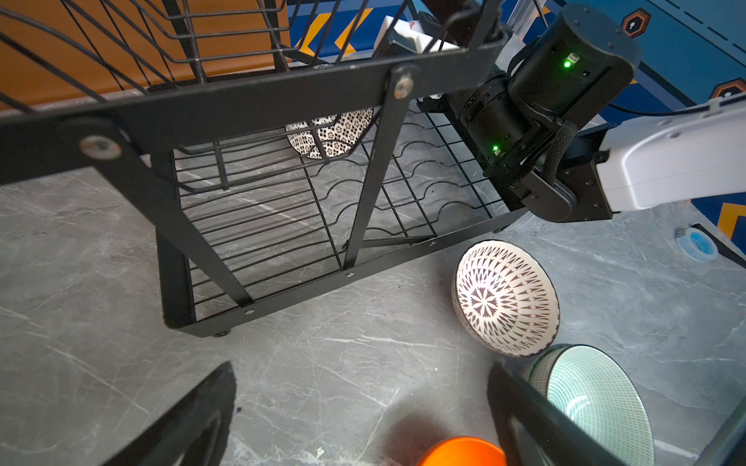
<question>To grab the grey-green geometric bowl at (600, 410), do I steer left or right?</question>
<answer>Right.</answer>
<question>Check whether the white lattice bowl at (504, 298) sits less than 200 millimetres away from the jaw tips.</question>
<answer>No.</answer>
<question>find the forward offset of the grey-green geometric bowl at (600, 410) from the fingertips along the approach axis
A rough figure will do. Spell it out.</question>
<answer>Ninety-four millimetres.</answer>
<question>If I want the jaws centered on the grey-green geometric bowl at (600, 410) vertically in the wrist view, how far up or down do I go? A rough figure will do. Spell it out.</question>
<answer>Down one hundred eighty-four millimetres.</answer>
